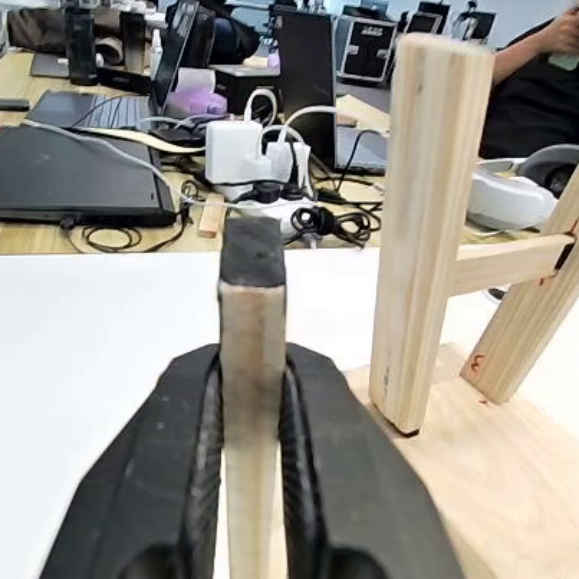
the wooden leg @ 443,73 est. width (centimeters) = 3.5
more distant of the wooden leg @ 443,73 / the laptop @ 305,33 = laptop
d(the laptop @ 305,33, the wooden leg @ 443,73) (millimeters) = 819
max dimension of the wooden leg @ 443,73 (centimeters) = 20.4
